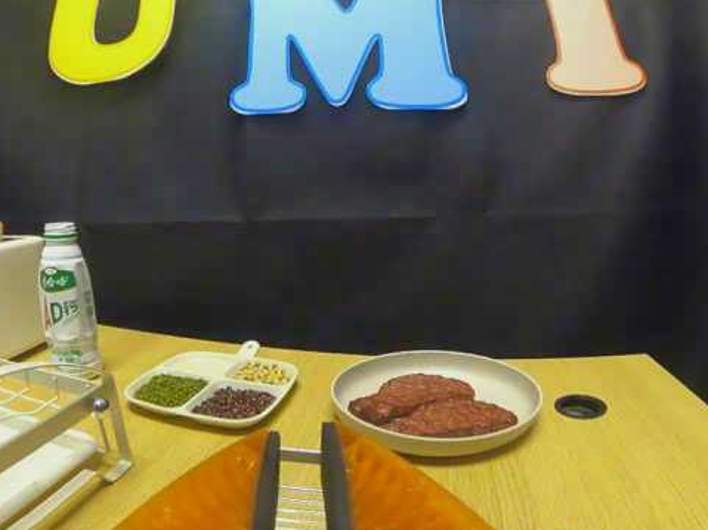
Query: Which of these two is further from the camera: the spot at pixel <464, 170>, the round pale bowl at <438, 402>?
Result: That would be the spot at pixel <464, 170>.
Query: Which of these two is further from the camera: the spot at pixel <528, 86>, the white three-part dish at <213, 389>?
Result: That would be the spot at pixel <528, 86>.
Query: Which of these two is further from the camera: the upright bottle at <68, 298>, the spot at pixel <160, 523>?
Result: That would be the upright bottle at <68, 298>.
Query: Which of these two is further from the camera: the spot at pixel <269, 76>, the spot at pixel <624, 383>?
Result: That would be the spot at pixel <269, 76>.
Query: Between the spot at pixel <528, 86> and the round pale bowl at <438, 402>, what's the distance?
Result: That's roughly 51 cm.
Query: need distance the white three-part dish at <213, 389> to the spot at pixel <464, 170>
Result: Around 46 cm, point to point.
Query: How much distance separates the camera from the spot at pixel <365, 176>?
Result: Maybe 67 cm.
